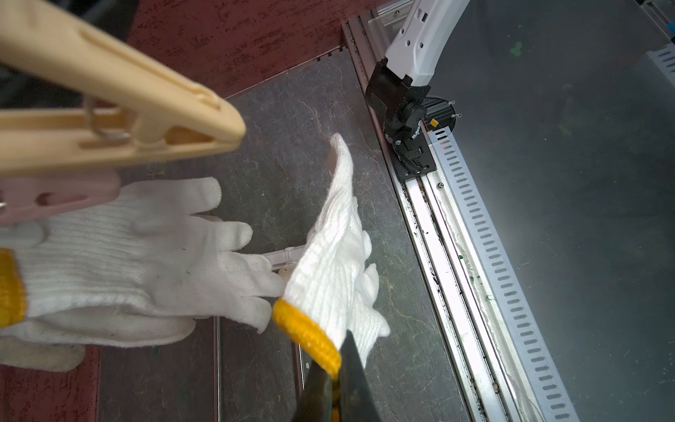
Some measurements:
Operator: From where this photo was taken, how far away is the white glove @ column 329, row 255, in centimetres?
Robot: ~9.4 cm
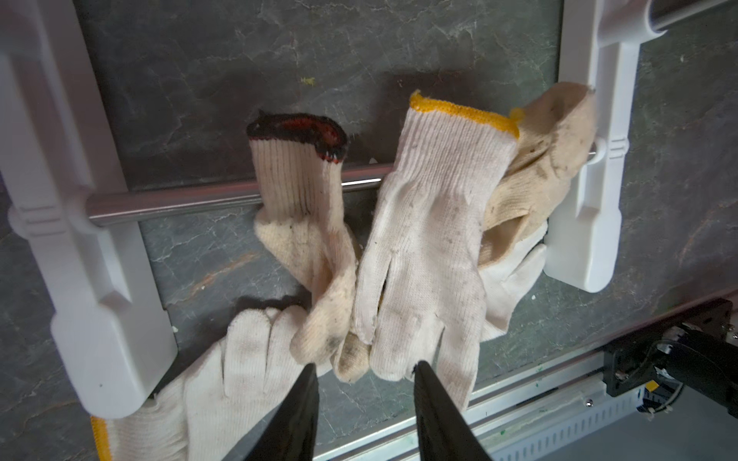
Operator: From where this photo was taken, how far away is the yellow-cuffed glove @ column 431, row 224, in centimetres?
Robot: ~16.4 cm
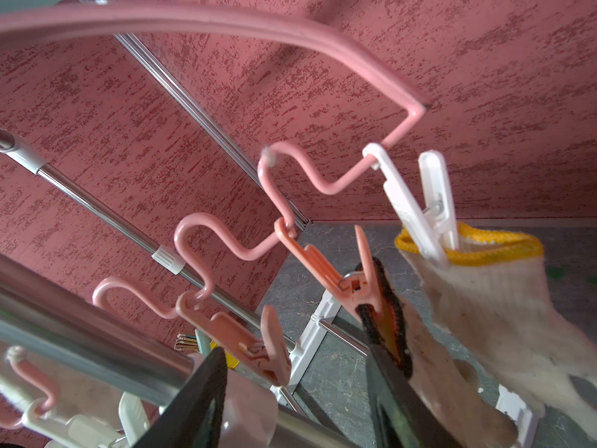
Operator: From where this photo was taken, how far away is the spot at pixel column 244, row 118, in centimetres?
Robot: ~72.6 cm
